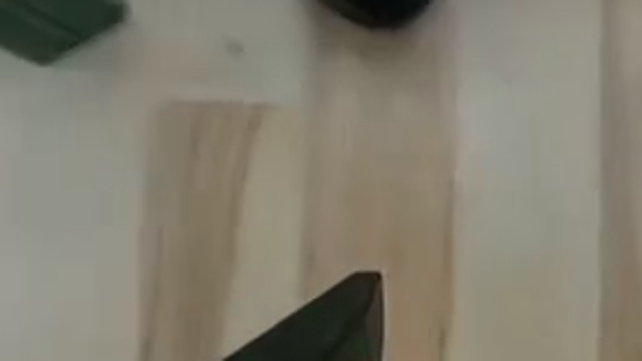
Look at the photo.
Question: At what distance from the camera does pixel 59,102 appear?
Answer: approximately 22.5 cm

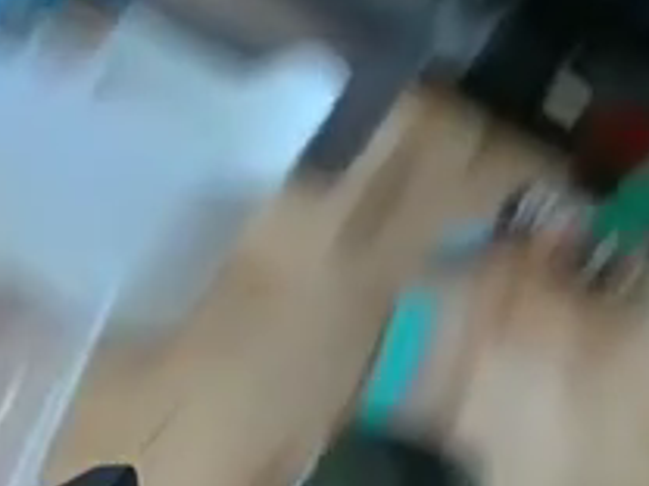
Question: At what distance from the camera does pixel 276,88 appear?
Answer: approximately 44.6 cm

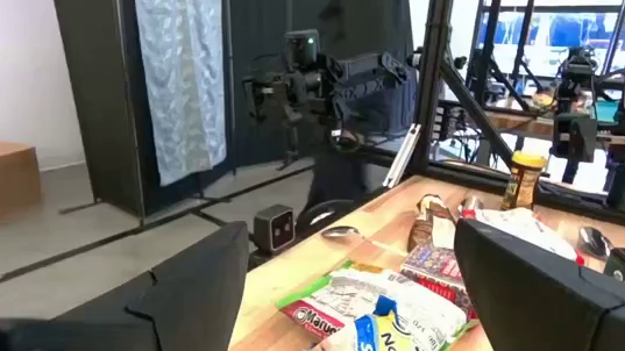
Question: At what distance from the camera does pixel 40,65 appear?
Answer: approximately 241.8 cm

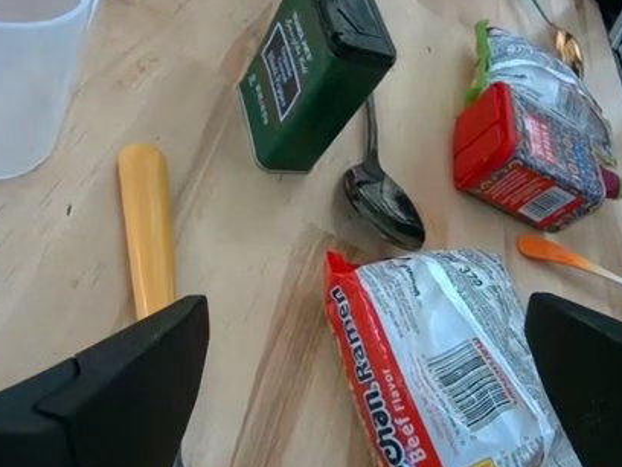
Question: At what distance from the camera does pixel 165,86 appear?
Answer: approximately 24.6 cm

